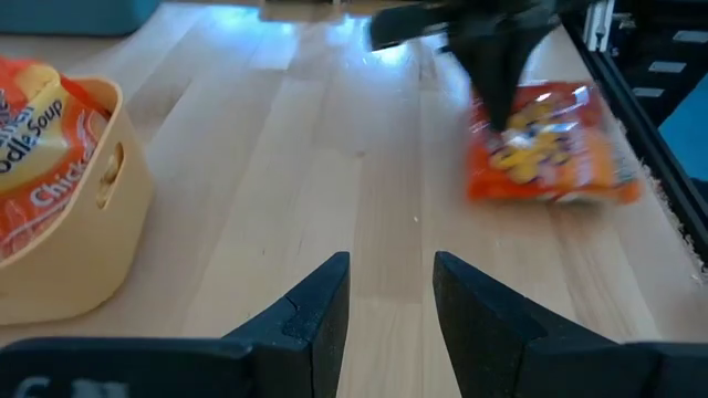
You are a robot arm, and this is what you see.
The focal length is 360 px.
Question: Verify: the spot at (x=402, y=81) has smaller depth from the camera than the red packet near (x=550, y=146). Write 1 for yes and 0 for no.
Answer: 0

Question: Could you check which is nearer to the camera, the spot at (x=507, y=170) or the spot at (x=592, y=66)?
Answer: The spot at (x=507, y=170), it seems.

Question: Between the spot at (x=62, y=265) and the spot at (x=225, y=209), what's closest to the camera?
Answer: the spot at (x=62, y=265)

Question: Is it more than 3.3cm from the camera to the spot at (x=340, y=291)? Write 1 for yes and 0 for no.
Answer: 1

Question: Find the distance between the red packet near (x=550, y=146) and the spot at (x=62, y=265).
Answer: roughly 31.0cm

Question: In three-dimensional space, how far apart are the spot at (x=340, y=291) and the spot at (x=225, y=209)?
Answer: Best guess: 20.5cm.

Question: Distance from the spot at (x=43, y=43) to the spot at (x=592, y=66)?
Answer: My estimate is 62.4cm.

Question: What depth would a depth sensor at the camera report for the spot at (x=43, y=43)?
Answer: Approximately 40.6cm.

